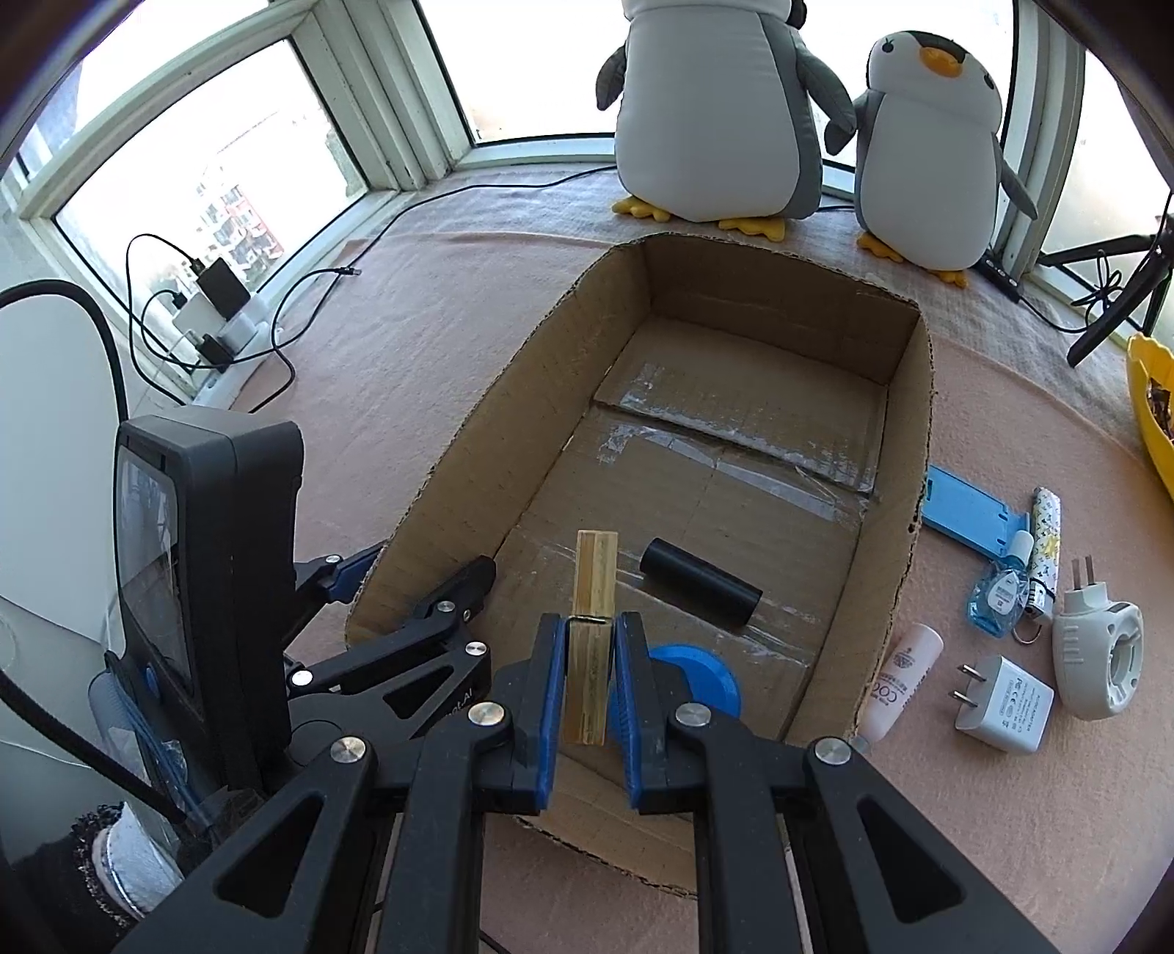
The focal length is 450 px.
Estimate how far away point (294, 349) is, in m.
0.36
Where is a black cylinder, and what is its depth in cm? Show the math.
Position in the image: (719, 591)
Opposite edges: (643, 553), (753, 611)
Span in the image = sqrt((753 - 643)^2 + (611 - 553)^2) = 124 px
Real span ≈ 5.1 cm
Depth = focal length * real span / span in the image = 450 * 5.1 / 124 = 18.5 cm
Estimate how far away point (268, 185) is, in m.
0.34
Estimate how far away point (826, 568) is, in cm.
18.1
